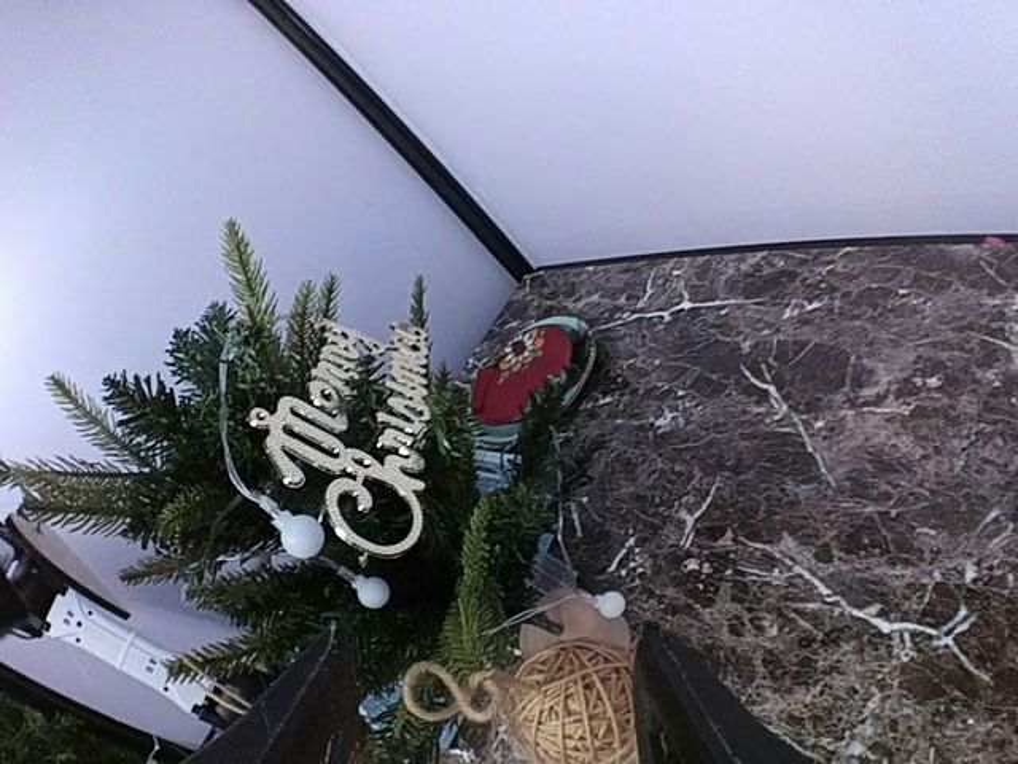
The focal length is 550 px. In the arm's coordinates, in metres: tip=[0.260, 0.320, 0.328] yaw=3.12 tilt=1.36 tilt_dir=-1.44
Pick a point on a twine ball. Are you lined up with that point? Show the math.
Twine ball: at (563, 707)
Where the gripper would land if lowered straight down: (789, 763)
Gap right in the image: about -0.036 m
Gap up in the image: about 0.016 m
Image right, in the arm's axes = (cos(yaw), sin(yaw)) = (cos(3.12), sin(3.12)) = (-1.000, 0.022)
Image up, in the arm's axes = (-sin(yaw), cos(yaw)) = (-0.022, -1.000)
Move = gap right * image right + gap up * image up = -0.036 * (-1.000, 0.022) + 0.016 * (-0.022, -1.000) = (0.036, -0.017) m
Goal = tip + move = (0.260, 0.320) + (0.036, -0.017) = (0.296, 0.303) m
Distance to move = sqrt(0.036^2 + (-0.017)^2) = 0.040 m
Lined up (within 0.02 m)? 0.040 >= 0.02, so no
